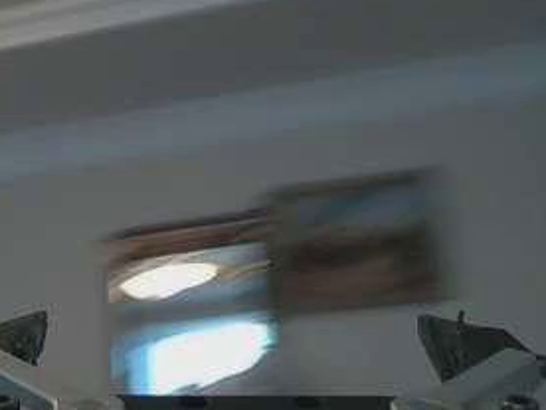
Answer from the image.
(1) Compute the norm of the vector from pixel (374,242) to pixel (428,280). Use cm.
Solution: Close to 29cm.
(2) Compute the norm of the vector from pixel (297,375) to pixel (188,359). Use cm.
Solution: Close to 51cm.
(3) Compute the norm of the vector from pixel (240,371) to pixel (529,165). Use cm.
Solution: Close to 161cm.
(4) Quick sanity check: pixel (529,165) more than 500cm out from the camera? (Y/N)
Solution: N
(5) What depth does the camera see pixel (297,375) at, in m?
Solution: Close to 3.59m.
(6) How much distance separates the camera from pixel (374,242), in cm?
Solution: Around 368cm.
